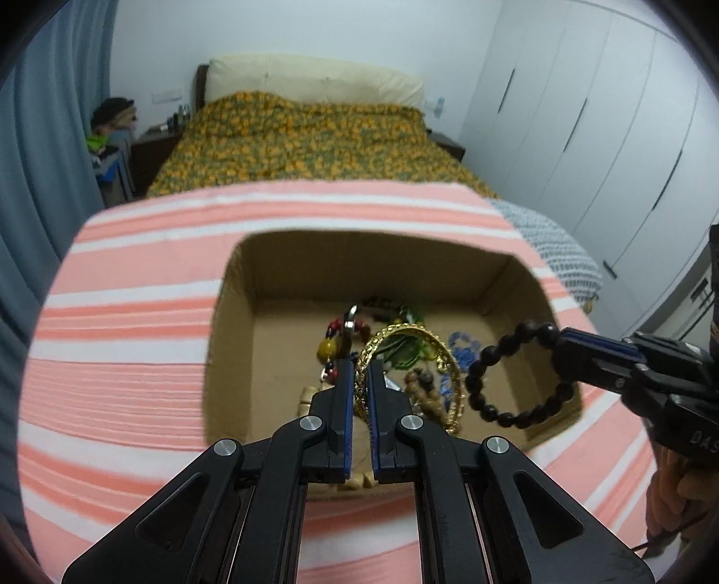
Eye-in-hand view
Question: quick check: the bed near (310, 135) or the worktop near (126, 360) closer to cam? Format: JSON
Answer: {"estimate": "worktop"}

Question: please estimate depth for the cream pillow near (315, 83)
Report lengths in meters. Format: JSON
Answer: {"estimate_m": 1.512}

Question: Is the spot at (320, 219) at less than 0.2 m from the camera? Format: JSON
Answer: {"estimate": false}

